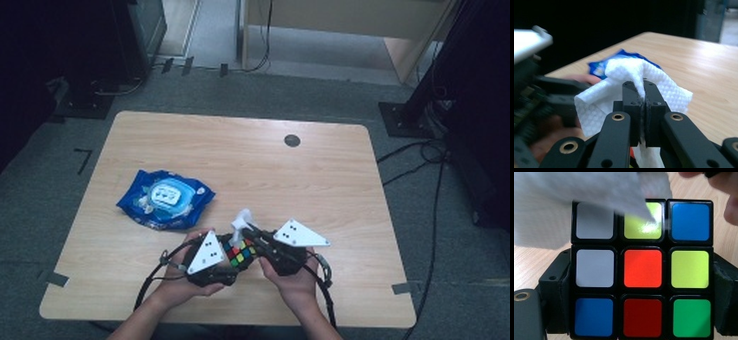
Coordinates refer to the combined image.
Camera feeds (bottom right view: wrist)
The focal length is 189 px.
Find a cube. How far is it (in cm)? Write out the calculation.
Location: (642, 268)
Edges: (570, 269), (712, 269)
Size in pixels = 712 - 570 = 142 px
Physical size: about 6.2 cm
Depth = focal length * physical size / size in pixels = 189 * 6.2 / 142 = 8.3 cm
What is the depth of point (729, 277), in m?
0.07
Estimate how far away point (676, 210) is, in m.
0.08
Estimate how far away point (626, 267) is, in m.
0.08
